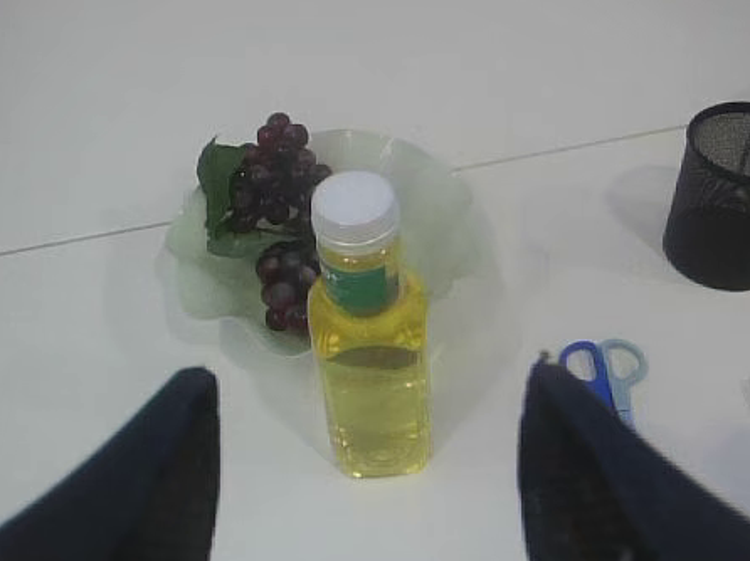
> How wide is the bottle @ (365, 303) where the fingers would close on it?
5.8 centimeters
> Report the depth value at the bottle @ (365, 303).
39.6 centimeters
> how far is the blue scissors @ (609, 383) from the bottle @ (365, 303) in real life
21.2 centimeters
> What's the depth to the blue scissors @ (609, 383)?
52.4 centimeters
